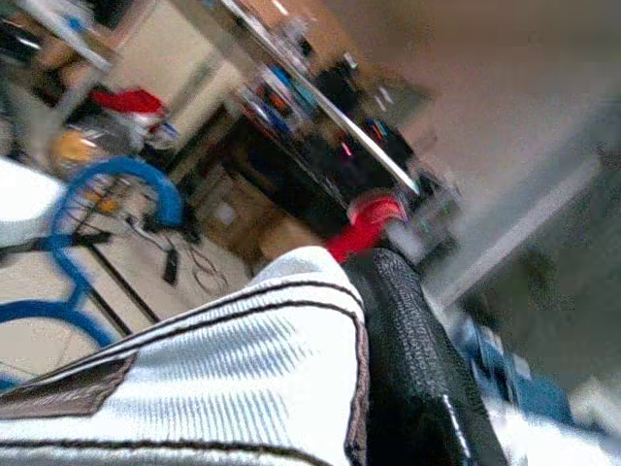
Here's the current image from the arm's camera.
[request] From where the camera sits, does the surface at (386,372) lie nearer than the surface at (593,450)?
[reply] yes
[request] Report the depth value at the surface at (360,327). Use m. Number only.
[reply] 0.065
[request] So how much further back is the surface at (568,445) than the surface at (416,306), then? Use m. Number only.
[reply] 0.354
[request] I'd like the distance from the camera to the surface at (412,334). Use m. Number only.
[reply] 0.063
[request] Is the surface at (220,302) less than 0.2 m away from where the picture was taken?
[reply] yes
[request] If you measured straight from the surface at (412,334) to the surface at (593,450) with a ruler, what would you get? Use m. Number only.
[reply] 0.527
